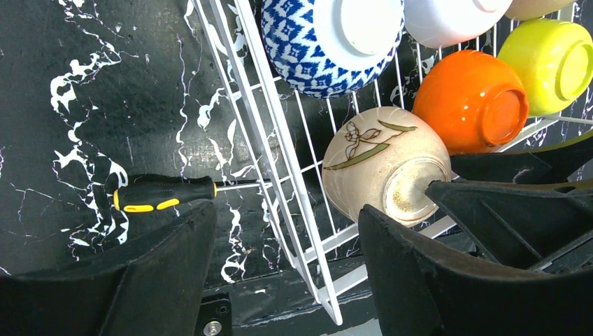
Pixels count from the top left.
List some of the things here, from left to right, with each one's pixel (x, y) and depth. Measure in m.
- black yellow screwdriver: [145, 196], 0.250 m
- white wire dish rack: [254, 80], 0.279 m
- blue white patterned bowl: [322, 48], 0.203 m
- beige floral bowl: [386, 159], 0.233 m
- orange bowl: [475, 102], 0.268 m
- yellow bowl: [552, 59], 0.298 m

